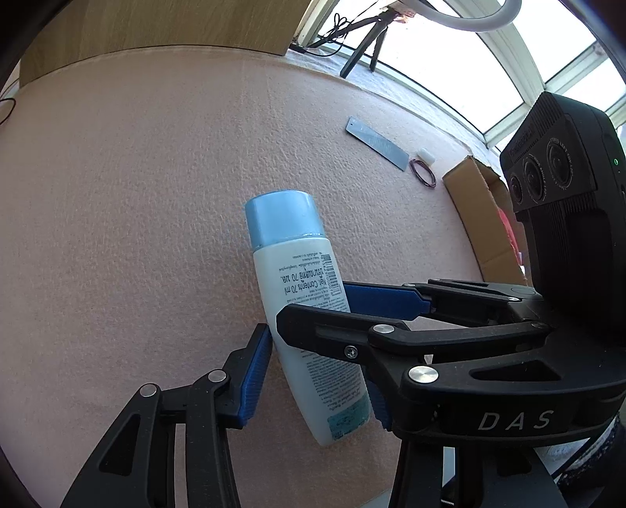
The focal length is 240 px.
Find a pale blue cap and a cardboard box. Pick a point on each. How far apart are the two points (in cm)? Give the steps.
Pale blue cap: at (281, 215), depth ≈ 11.8 cm
Cardboard box: at (477, 191), depth ≈ 27.0 cm
Gap across the image ≈ 25.8 cm
Depth gap = 27.0 - 11.8 = 15.2 cm
Straight-line distance = √(gap across the image² + depth gap²) = √(25.8² + 15.2²) = 29.9 cm
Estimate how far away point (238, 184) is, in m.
0.17
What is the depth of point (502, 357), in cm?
4.5
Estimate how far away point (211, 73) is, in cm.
20.3
